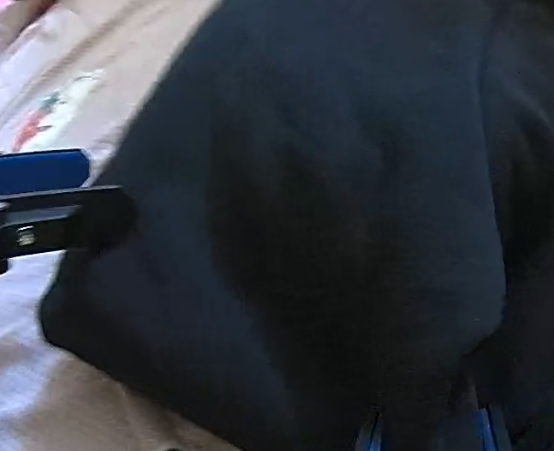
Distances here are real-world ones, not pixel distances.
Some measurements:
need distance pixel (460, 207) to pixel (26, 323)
Approx. 9.2 in.
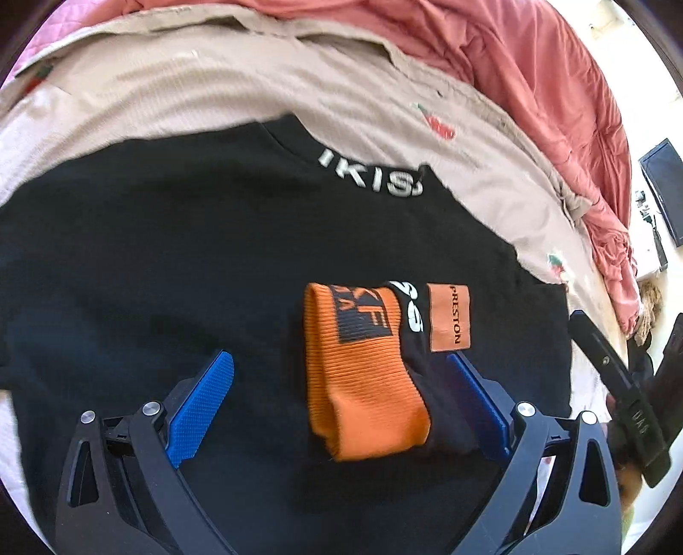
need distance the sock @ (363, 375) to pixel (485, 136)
Approx. 16.3 in.
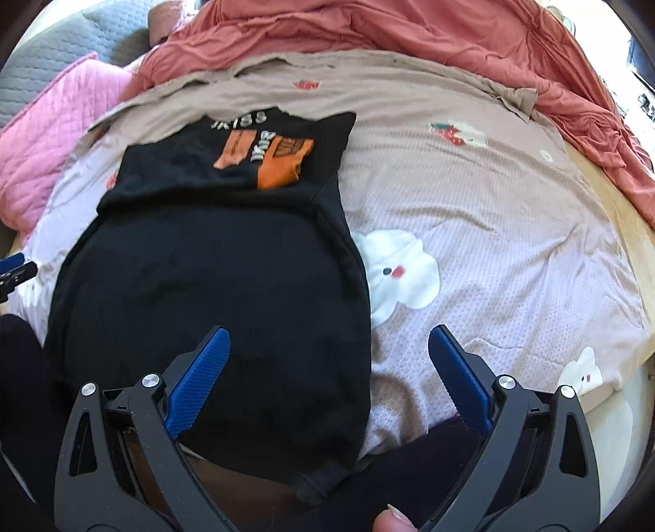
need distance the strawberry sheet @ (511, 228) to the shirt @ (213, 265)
Approx. 12.5 in.
